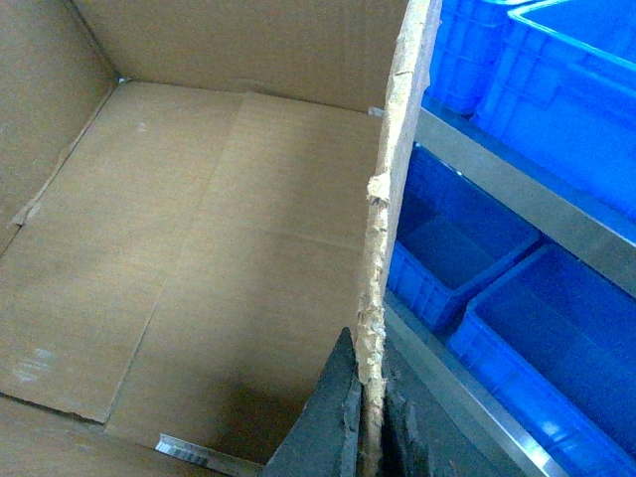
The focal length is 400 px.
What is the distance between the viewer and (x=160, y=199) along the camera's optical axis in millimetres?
327

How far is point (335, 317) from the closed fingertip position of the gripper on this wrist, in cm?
17.4

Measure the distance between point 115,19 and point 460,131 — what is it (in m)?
0.465

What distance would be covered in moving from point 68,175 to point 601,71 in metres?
0.552

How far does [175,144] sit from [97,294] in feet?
0.475

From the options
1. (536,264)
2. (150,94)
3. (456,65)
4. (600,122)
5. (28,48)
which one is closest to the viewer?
(28,48)

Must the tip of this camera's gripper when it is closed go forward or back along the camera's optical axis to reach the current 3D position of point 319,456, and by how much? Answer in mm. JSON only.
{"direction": "back", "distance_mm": 39}

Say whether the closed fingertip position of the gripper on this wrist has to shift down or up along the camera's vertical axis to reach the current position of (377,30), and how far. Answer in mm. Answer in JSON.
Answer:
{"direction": "up", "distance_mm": 171}

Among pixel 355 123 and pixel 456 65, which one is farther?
pixel 456 65

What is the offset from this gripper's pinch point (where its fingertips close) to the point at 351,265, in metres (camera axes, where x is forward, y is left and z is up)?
(0.187, -0.011, 0.010)

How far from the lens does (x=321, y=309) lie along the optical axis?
0.276 meters

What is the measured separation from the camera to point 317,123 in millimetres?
348

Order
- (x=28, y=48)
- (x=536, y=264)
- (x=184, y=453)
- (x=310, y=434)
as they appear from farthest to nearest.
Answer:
(x=536, y=264), (x=28, y=48), (x=184, y=453), (x=310, y=434)

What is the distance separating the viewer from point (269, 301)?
0.281m

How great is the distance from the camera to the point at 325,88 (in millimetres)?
338

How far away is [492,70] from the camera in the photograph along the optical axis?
1.899 ft

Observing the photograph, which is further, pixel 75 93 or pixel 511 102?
pixel 511 102

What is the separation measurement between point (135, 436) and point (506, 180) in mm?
542

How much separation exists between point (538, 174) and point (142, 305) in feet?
1.690

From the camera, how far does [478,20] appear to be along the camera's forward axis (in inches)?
21.65

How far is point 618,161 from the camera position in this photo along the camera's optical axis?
469 millimetres

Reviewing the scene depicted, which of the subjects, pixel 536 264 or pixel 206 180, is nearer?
pixel 206 180

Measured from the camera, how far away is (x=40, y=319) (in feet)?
0.918

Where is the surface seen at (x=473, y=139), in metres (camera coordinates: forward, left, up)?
(0.589, -0.223, 0.161)

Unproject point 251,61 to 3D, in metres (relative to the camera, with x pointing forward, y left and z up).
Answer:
(0.331, 0.059, 0.156)

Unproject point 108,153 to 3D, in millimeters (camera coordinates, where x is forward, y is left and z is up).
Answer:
(351, 189, 83)

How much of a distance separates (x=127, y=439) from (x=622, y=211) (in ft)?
1.883
